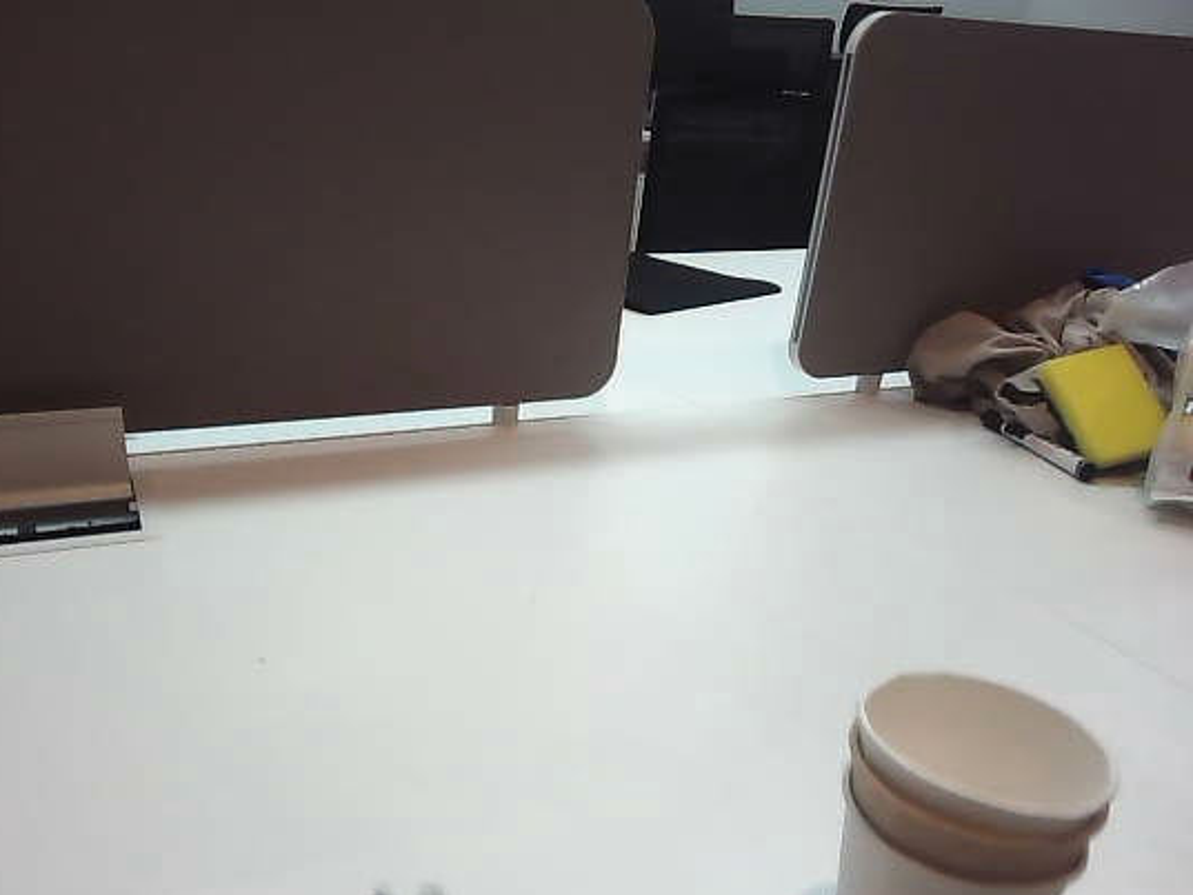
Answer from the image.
- Where along the depth axis is the yellow block, counting from the camera?
[A] 3597 mm
[B] 853 mm
[C] 1751 mm
- B
- Report the longest visible dimension of the yellow block.
[A] 143 mm
[B] 101 mm
- B
